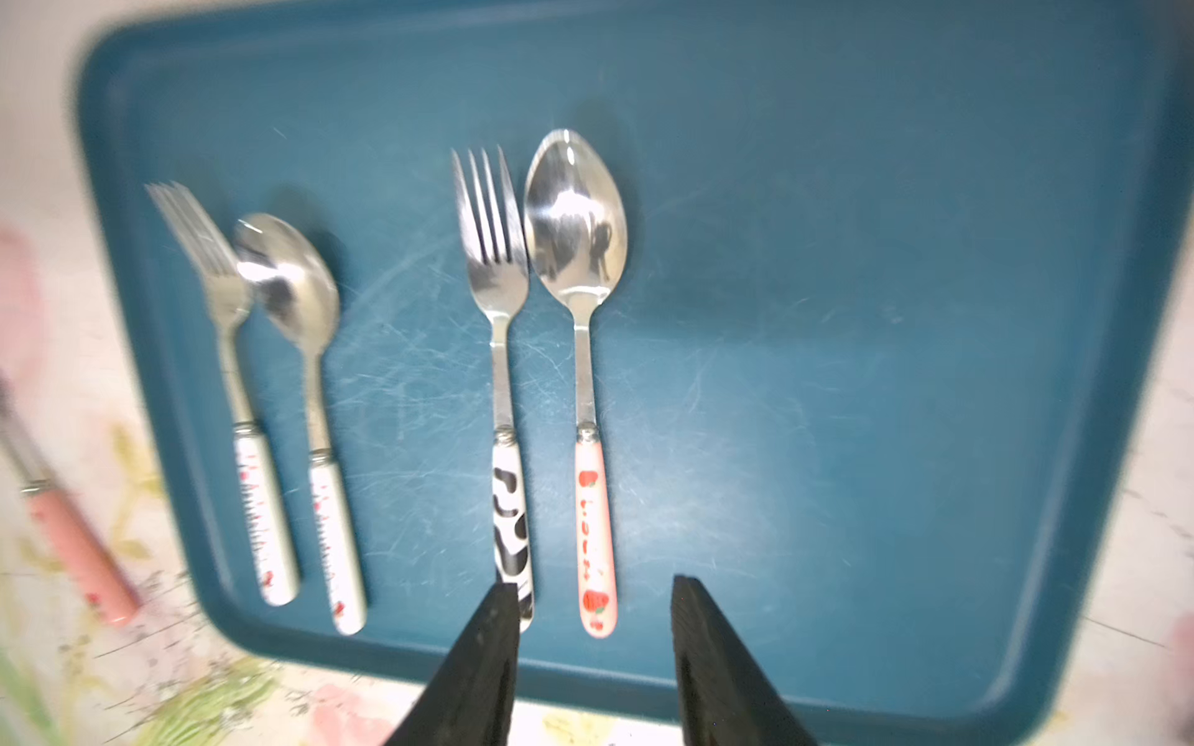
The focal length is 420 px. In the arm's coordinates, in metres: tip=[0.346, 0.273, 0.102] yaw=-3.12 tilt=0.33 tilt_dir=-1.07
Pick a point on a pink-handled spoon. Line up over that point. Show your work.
Pink-handled spoon: at (590, 518)
Spot straight below the gripper: (624, 463)
Error right in the image ≈ -0.013 m
Error up in the image ≈ -0.021 m
Image right, in the arm's axes = (cos(yaw), sin(yaw)) = (cos(-3.12), sin(-3.12)) = (-1.000, -0.022)
Image up, in the arm's axes = (-sin(yaw), cos(yaw)) = (0.022, -1.000)
Move = error right * image right + error up * image up = -0.013 * (-1.000, -0.022) + (-0.021) * (0.022, -1.000) = (0.013, 0.021) m
Goal = tip + move = (0.346, 0.273) + (0.013, 0.021) = (0.359, 0.294) m
Distance to move = sqrt(0.013^2 + 0.021^2) = 0.025 m
Lined up to begin with (within 0.02 m)? 0.025 >= 0.02, so no
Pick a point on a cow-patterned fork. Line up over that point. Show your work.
Cow-patterned fork: at (510, 518)
Spot straight below the gripper: (624, 463)
Error right in the image ≈ -0.048 m
Error up in the image ≈ -0.023 m
Image right, in the arm's axes = (cos(yaw), sin(yaw)) = (cos(-3.12), sin(-3.12)) = (-1.000, -0.022)
Image up, in the arm's axes = (-sin(yaw), cos(yaw)) = (0.022, -1.000)
Move = error right * image right + error up * image up = -0.048 * (-1.000, -0.022) + (-0.023) * (0.022, -1.000) = (0.047, 0.024) m
Goal = tip + move = (0.346, 0.273) + (0.047, 0.024) = (0.393, 0.297) m
Distance to move = sqrt(0.047^2 + 0.024^2) = 0.053 m
Lined up to begin with (within 0.02 m)? 0.053 >= 0.02, so no
